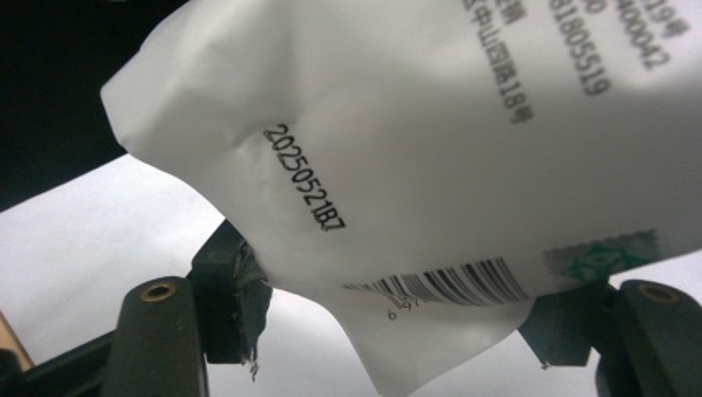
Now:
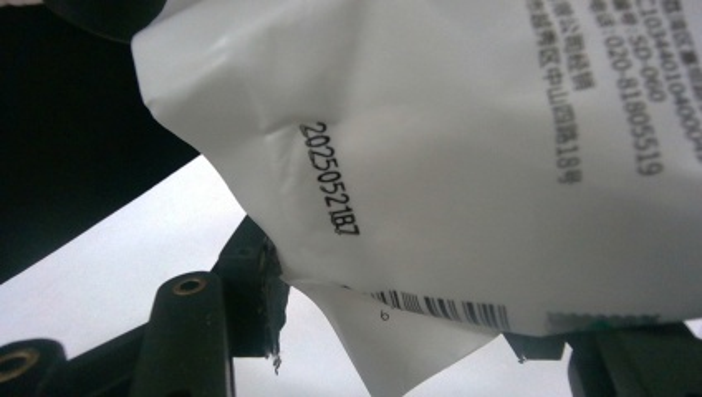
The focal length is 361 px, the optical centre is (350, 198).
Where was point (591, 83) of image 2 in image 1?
moved
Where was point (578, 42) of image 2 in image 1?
out of view
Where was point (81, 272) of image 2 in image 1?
[119, 188]
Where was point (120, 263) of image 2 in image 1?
[154, 184]
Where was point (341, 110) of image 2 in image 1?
moved
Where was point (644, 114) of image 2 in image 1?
moved
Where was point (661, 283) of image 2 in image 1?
moved
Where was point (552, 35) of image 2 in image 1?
out of view
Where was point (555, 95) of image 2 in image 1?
moved
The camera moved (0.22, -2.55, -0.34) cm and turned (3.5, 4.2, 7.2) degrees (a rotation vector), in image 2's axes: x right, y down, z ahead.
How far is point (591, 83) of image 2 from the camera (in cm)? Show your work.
In image 1: it moved, so can't triangulate
Estimated depth ≈ 4.8 cm
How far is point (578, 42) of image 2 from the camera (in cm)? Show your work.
In image 1: out of view, so can't triangulate
Estimated depth ≈ 4.9 cm
